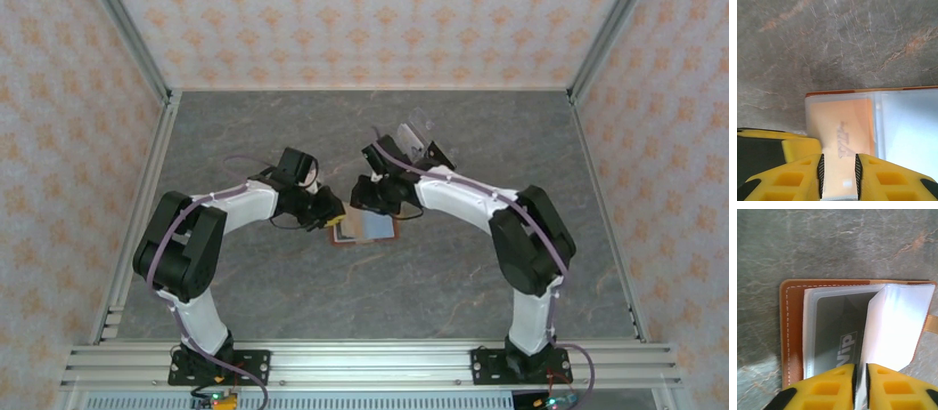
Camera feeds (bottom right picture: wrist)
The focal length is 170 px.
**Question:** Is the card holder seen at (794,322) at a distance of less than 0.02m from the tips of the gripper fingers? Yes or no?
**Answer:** No.

